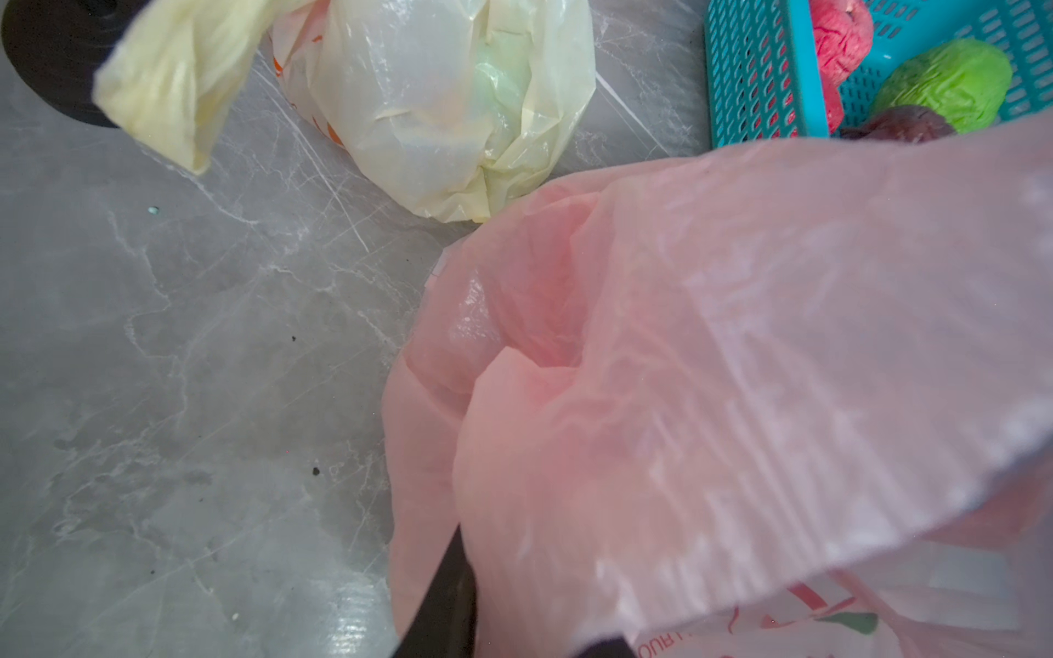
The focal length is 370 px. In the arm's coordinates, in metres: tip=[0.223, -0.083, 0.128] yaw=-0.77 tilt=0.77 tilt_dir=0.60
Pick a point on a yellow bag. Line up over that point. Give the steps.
Yellow bag: at (434, 114)
Where the gripper would land: (478, 482)
Gap right in the picture ≈ -0.030 m
Gap up in the picture ≈ 0.155 m
Picture right, in the arm's axes = (cos(yaw), sin(yaw)) = (cos(-0.77), sin(-0.77)) = (0.718, -0.696)
Picture up, in the arm's axes = (-sin(yaw), cos(yaw)) = (0.696, 0.718)
Move = gap right × picture right + gap up × picture up = -0.030 × (0.718, -0.696) + 0.155 × (0.696, 0.718) = (0.086, 0.132) m
Goal = tip + move = (0.223, -0.083) + (0.086, 0.132) = (0.309, 0.049) m
Distance to move = √(0.086² + 0.132²) = 0.158 m
Lined up before moving (within 0.02 m)? 0.158 ≥ 0.02, so no
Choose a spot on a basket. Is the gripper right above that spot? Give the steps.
Basket: at (752, 69)
Where the gripper would land: (478, 482)
Gap right in the picture ≈ 0.169 m
Gap up in the picture ≈ 0.238 m
Picture right, in the arm's axes = (cos(yaw), sin(yaw)) = (cos(-0.77), sin(-0.77)) = (0.718, -0.696)
Picture up, in the arm's axes = (-sin(yaw), cos(yaw)) = (0.696, 0.718)
Move = gap right × picture right + gap up × picture up = 0.169 × (0.718, -0.696) + 0.238 × (0.696, 0.718) = (0.287, 0.053) m
Goal = tip + move = (0.223, -0.083) + (0.287, 0.053) = (0.510, -0.030) m
Distance to move = √(0.287² + 0.053²) = 0.292 m
Lined up (within 0.02 m)? 0.292 ≥ 0.02, so no
